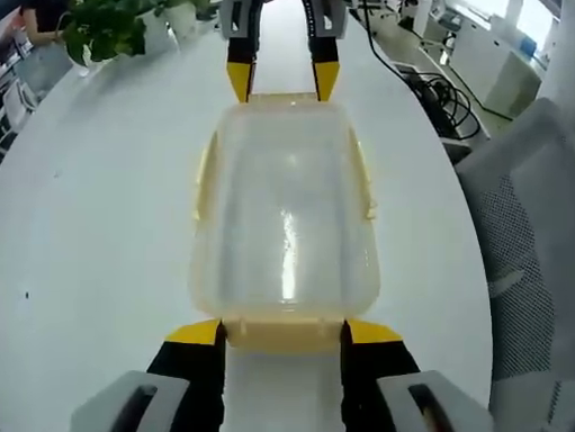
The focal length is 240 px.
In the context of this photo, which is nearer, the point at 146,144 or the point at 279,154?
the point at 279,154

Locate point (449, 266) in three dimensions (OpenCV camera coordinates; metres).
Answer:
(0.155, 0.049, 0.187)

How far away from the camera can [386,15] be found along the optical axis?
2579mm

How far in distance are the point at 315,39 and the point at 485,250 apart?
0.959 ft

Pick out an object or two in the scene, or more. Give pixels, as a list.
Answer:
- white table [88,253]
- grey mesh chair [549,231]
- potted plant [122,11]
- clear plastic container [285,219]

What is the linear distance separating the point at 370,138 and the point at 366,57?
0.24m

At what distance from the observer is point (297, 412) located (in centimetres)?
14.4

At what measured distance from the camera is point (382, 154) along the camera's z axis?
0.819 ft

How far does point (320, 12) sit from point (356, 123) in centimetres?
15.7

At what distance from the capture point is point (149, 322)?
18.0cm

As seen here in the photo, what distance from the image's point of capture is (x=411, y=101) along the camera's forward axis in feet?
0.98

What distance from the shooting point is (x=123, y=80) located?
402mm

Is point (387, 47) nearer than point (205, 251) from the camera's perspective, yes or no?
No

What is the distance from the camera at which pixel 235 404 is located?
0.486ft

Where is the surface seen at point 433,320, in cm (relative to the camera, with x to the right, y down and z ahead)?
(12.8, 9.4, 16.8)

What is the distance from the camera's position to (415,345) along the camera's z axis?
0.16 metres

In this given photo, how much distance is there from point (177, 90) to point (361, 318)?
42.0cm
